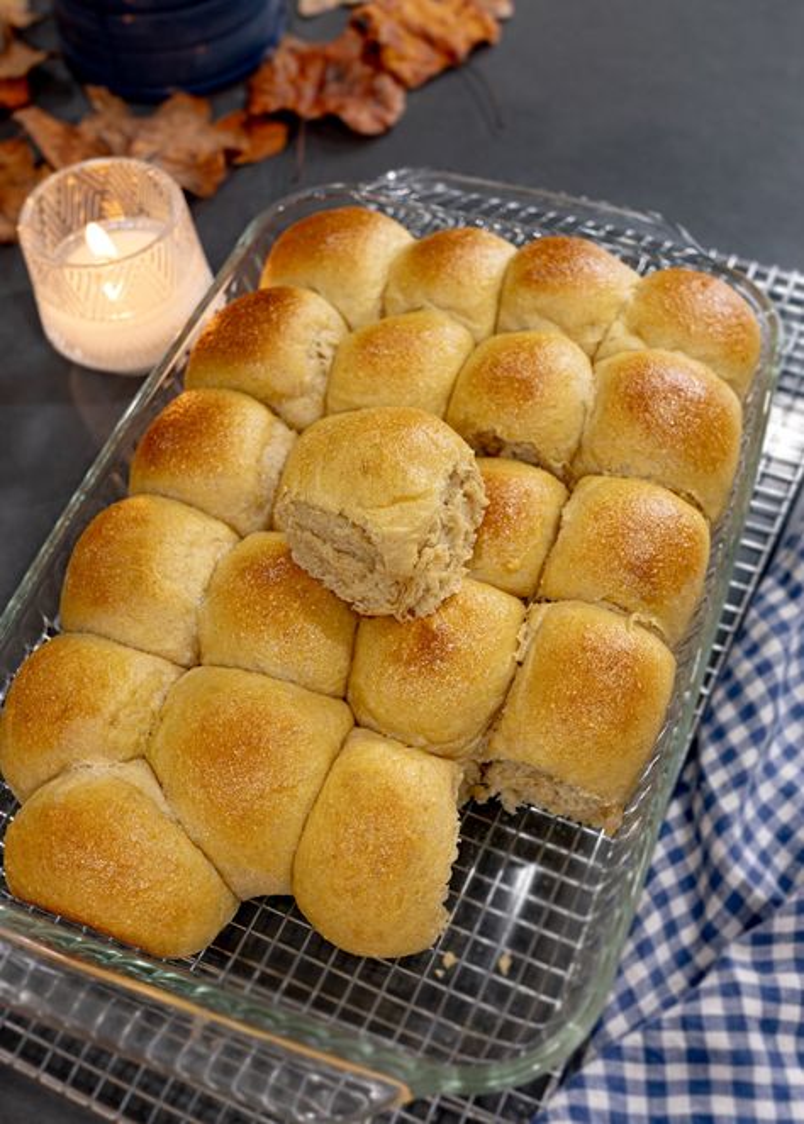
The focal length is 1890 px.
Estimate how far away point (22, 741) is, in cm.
67.5
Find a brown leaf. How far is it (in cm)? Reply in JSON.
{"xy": [328, 83], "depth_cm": 94.3}
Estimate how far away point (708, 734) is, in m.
0.73
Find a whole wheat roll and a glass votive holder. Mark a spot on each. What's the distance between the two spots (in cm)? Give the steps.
Whole wheat roll: at (246, 768), depth: about 65.7 cm
Glass votive holder: at (112, 261), depth: about 78.4 cm
Offset in the image plane: about 20.7 cm
Depth offset = 78.4 - 65.7 = 12.7 cm
Straight-line distance = sqrt(offset in the image plane^2 + depth offset^2) = sqrt(20.7^2 + 12.7^2) = 24.3 cm
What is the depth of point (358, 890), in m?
0.64
